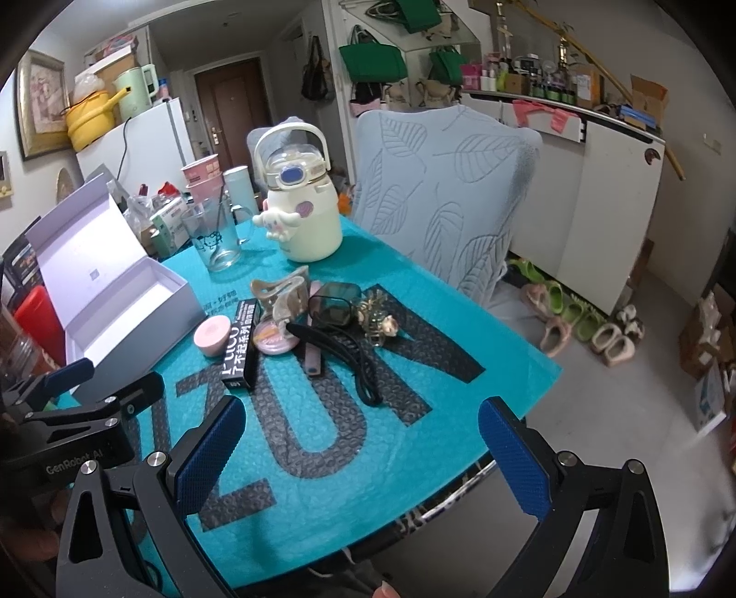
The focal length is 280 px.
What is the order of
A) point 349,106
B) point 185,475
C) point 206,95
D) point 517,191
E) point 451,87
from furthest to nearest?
point 206,95, point 451,87, point 349,106, point 517,191, point 185,475

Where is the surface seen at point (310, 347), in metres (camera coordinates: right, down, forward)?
(-0.050, 0.033, 0.267)

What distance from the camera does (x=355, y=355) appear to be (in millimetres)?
246

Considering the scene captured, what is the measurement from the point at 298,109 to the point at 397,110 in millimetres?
1360

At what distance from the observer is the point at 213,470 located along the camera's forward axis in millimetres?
75

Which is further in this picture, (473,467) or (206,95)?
(206,95)

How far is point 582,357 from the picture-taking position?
3.337ft

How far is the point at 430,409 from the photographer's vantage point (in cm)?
20.9

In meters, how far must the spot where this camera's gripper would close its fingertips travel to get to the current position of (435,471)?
0.101

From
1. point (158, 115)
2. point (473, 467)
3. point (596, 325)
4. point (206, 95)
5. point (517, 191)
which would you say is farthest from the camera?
point (206, 95)

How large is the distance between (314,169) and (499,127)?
0.287m

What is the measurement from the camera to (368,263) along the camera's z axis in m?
0.379

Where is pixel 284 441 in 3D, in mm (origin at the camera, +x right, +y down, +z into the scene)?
(-63, 104, 208)

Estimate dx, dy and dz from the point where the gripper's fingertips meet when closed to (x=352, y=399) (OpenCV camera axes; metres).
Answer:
(-0.009, 0.035, 0.103)

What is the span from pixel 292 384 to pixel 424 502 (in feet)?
0.507

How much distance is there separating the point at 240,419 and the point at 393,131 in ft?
1.901

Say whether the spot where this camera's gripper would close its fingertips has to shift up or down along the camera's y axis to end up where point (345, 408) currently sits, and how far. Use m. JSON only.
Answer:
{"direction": "down", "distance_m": 0.041}

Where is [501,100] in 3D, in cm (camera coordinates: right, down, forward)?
(73.6, -113.0, 104.9)

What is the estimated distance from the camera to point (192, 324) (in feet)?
1.069

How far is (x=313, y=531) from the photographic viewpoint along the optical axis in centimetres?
15.1

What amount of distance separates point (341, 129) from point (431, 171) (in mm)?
1924

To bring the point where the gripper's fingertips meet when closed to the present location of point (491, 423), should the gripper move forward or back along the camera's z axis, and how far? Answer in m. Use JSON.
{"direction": "back", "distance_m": 0.034}

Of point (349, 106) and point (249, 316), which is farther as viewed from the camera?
point (349, 106)

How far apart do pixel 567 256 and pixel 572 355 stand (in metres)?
0.517

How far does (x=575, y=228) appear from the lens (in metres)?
1.050

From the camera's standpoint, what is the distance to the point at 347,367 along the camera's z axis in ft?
0.851
